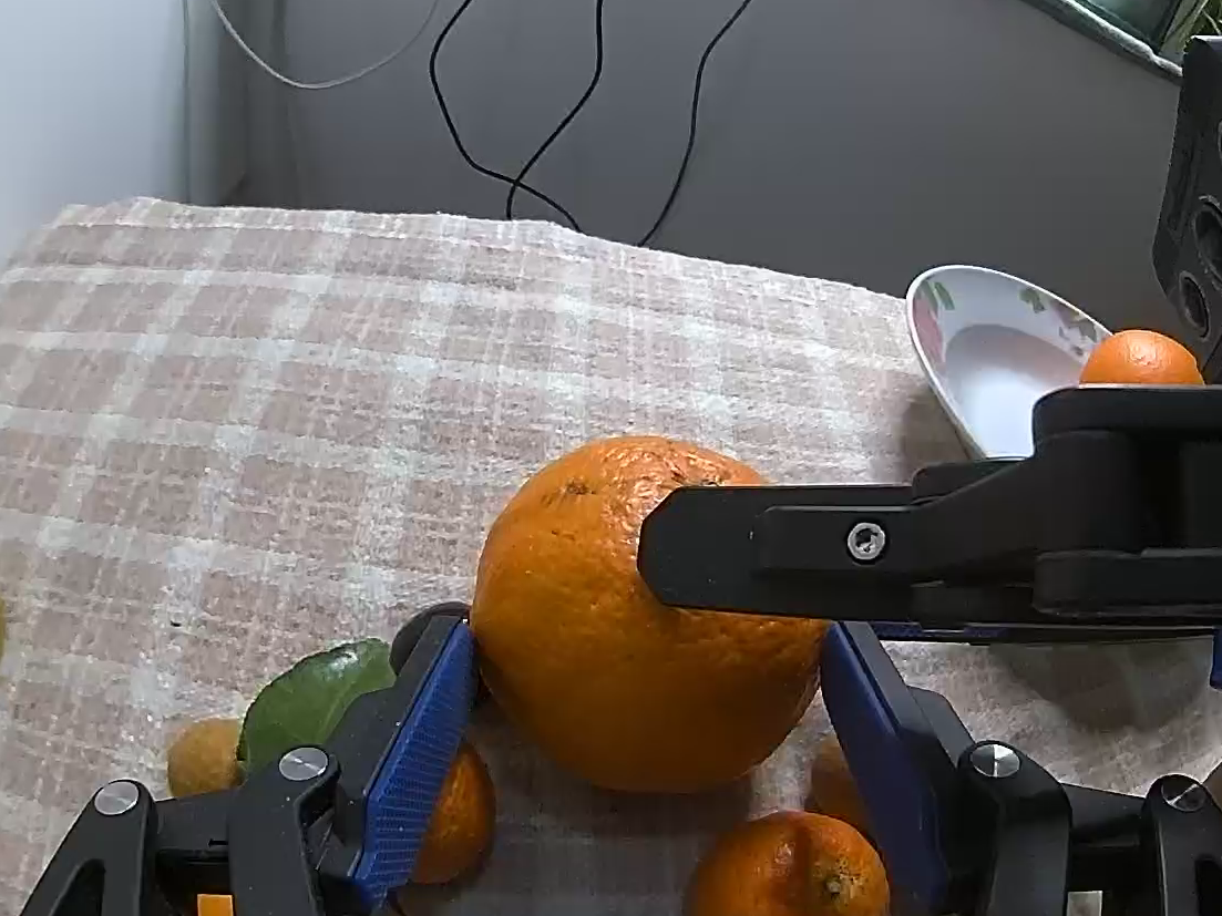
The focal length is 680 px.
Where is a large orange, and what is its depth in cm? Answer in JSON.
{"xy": [635, 692], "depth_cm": 10.5}
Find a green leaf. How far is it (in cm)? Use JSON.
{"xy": [308, 697], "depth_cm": 10.0}
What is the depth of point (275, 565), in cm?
15.1
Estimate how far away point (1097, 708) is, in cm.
17.7
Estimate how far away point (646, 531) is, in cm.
10.6
